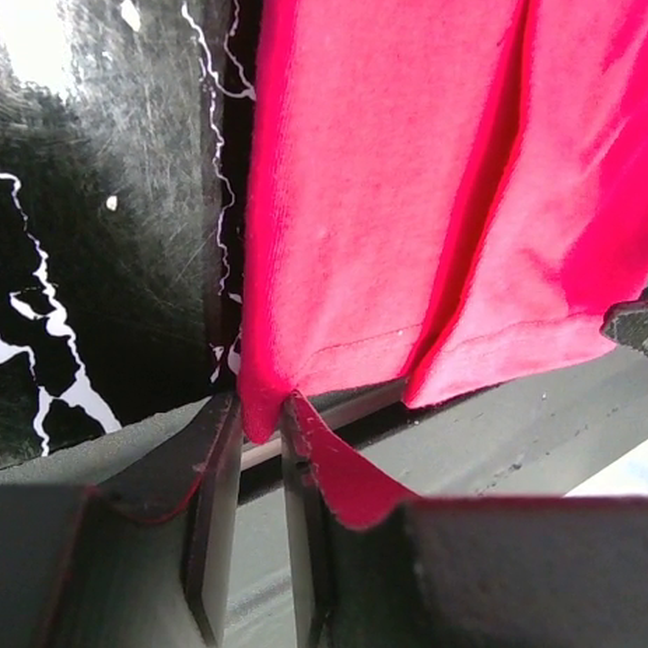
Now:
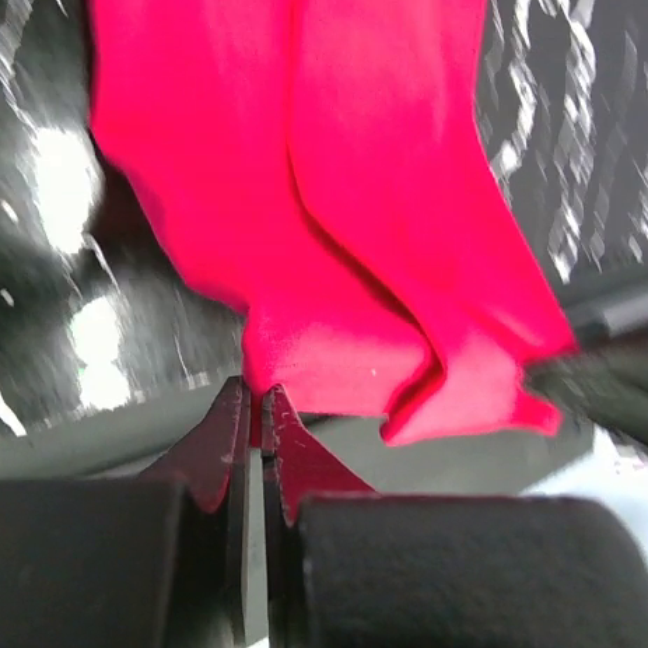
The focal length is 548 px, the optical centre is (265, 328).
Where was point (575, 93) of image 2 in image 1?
out of view
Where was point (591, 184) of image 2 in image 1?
out of view
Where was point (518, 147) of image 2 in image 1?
out of view
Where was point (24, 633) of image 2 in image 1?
on the gripper
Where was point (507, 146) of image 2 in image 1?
out of view
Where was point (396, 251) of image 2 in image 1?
out of view
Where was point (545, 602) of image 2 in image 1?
on the gripper
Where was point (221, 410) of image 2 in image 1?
on the gripper
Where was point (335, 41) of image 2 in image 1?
out of view
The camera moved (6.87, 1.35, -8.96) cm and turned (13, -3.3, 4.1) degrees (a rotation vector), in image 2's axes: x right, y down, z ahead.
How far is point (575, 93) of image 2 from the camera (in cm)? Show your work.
In image 1: out of view, so can't triangulate
Depth by eye ≈ 31.4 cm
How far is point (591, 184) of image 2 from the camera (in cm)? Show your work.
In image 1: out of view, so can't triangulate
Depth by eye ≈ 34.4 cm
